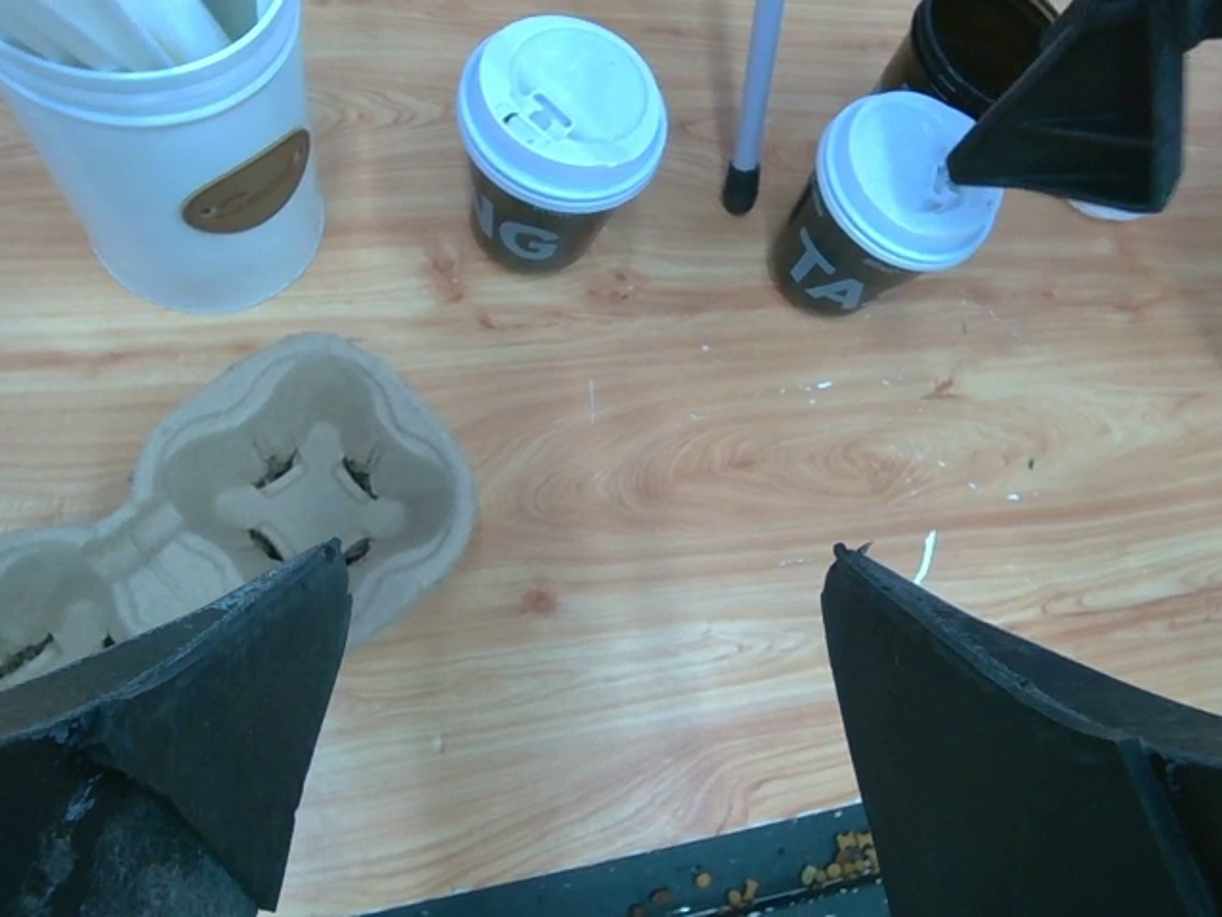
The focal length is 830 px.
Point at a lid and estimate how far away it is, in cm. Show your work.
Location: (558, 106)
Edge pixels: (466, 65), (659, 161)
Size in pixels = √((659 − 466)² + (161 − 65)²) = 216 px
Real size ≈ 8.7 cm
Depth = focal length × real size / size in pixels = 830 × 8.7 / 216 = 33.4 cm
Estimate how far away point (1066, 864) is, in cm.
7.4
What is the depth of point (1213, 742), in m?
0.069
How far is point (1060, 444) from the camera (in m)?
0.480
